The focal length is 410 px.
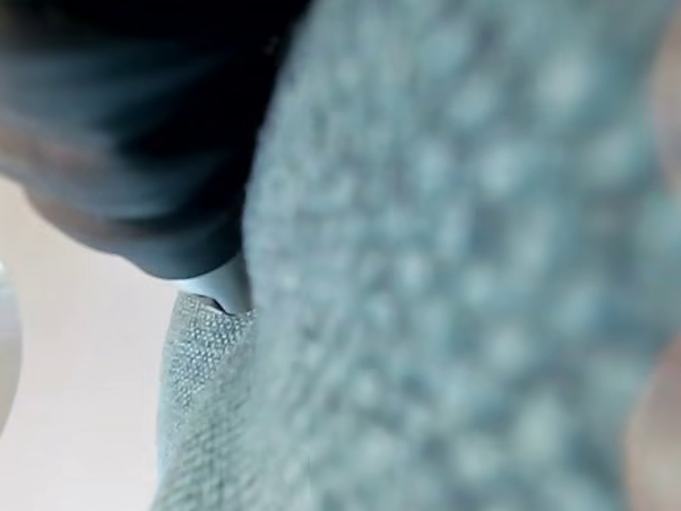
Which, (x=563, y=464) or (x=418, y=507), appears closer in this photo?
(x=563, y=464)

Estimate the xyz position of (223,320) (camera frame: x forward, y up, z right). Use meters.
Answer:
(0.101, -0.016, -0.029)

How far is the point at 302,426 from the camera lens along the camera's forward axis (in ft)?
0.181

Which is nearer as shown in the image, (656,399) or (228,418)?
(656,399)

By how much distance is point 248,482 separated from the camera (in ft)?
0.203

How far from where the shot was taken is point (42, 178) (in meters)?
0.059

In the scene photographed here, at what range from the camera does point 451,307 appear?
44 millimetres

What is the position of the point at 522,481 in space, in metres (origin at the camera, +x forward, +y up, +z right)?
(0.038, -0.020, 0.016)

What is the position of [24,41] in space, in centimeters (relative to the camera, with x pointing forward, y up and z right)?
(4.1, 2.3, -3.3)

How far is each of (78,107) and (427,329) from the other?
0.160 feet

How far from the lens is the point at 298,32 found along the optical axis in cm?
5.4

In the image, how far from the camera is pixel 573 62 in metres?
0.055

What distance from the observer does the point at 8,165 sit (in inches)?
2.30

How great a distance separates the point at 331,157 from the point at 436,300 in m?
0.022

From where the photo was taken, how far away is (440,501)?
0.198 ft

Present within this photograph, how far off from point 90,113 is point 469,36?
1.72 inches

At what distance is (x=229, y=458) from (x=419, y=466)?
1.22 inches

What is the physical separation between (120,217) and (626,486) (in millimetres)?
71

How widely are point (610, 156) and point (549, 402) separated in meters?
0.031

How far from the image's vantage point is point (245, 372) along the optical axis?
0.240ft

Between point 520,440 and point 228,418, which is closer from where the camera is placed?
point 520,440
